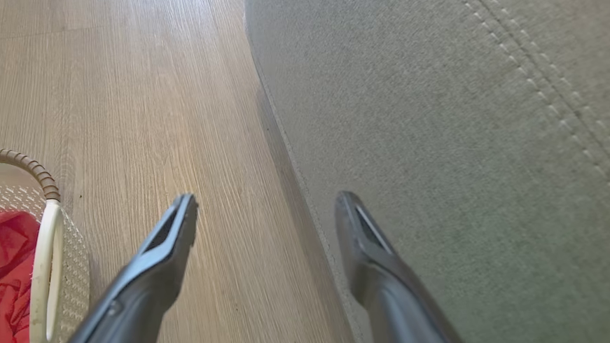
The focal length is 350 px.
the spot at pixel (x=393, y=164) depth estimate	193 mm
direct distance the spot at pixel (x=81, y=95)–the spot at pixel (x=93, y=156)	109 mm
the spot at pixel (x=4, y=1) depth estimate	522 mm
